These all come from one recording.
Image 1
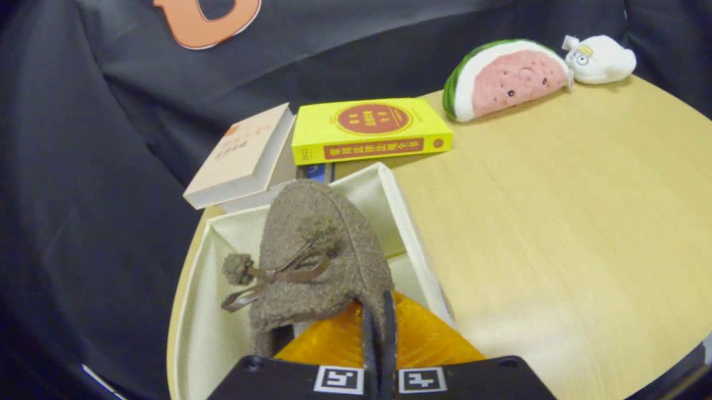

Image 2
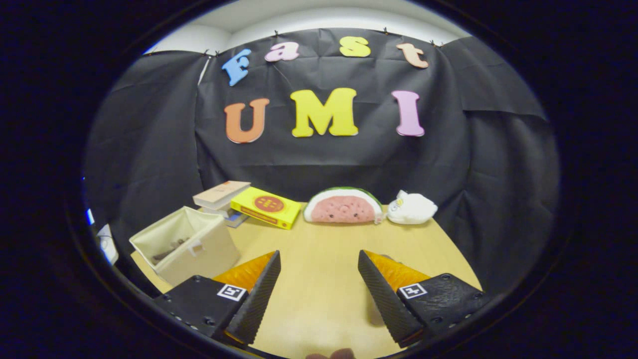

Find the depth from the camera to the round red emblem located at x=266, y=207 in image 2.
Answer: 59.3 cm.
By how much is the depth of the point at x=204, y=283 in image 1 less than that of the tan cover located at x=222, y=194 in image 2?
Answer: 40.1 cm.
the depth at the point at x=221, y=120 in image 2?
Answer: 85.3 cm.
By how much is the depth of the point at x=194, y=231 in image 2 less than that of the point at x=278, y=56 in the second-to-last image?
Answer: 26.9 cm.
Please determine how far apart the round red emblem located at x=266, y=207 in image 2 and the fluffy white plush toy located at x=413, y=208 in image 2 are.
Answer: 56.0 cm.
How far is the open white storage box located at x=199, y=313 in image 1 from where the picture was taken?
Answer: 19.4 cm.
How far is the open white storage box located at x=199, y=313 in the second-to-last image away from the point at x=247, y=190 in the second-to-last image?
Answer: 26.9 cm.
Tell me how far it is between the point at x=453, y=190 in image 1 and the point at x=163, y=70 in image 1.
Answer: 87.0 cm.
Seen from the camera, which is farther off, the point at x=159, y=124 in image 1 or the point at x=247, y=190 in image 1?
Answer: The point at x=159, y=124 in image 1.
